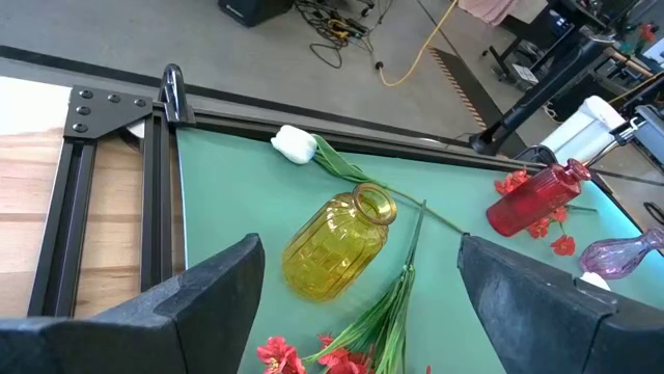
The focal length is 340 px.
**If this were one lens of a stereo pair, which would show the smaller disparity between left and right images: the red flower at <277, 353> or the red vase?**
the red vase

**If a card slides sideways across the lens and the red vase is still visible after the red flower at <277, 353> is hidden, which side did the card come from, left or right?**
left

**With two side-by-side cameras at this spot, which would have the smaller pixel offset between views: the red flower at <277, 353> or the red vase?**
the red vase

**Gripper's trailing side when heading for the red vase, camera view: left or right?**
left

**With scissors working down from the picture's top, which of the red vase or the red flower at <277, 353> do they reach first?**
the red vase

